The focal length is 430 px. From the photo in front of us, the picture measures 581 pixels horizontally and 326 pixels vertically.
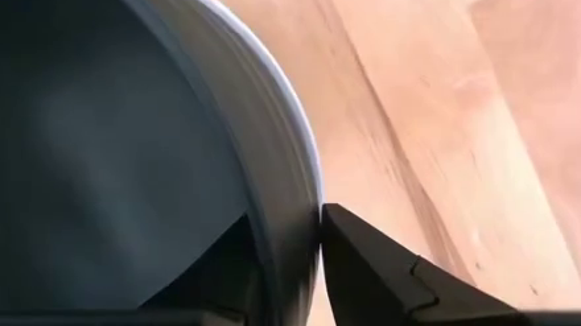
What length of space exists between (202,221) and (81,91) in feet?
0.185

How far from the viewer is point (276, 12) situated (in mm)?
177

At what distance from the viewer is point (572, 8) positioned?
17.0cm

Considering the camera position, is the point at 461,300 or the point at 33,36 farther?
the point at 33,36

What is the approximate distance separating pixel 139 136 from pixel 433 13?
0.124 meters

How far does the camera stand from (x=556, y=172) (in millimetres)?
189

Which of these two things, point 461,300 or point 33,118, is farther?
point 33,118

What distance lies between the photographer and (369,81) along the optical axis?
0.183 metres

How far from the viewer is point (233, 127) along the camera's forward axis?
0.245 feet

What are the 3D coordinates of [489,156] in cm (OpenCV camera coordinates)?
(8.5, -0.3, 18.9)

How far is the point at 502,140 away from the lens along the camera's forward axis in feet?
0.611

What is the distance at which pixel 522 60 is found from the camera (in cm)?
17.6

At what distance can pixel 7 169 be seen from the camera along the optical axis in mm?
135

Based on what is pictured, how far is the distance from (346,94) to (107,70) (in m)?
0.099

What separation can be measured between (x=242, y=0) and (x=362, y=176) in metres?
0.093

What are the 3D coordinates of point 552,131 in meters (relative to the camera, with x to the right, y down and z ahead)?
(0.108, -0.013, 0.184)
